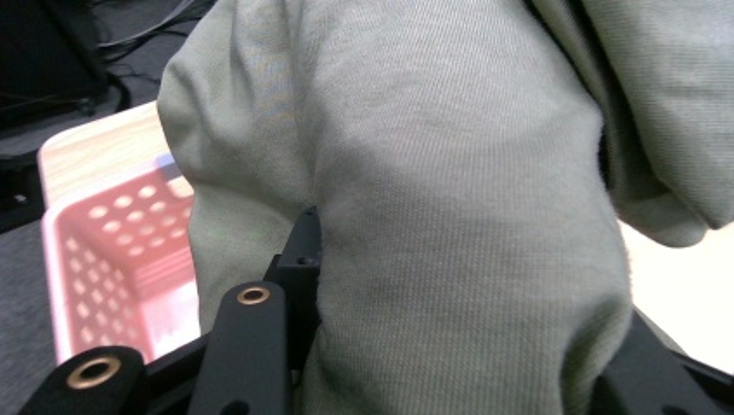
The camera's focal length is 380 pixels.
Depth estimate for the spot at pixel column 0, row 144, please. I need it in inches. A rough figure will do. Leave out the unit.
48
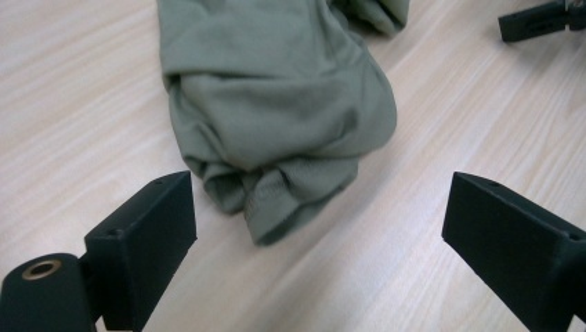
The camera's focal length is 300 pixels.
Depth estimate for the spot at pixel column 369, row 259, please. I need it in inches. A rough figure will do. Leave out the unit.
7
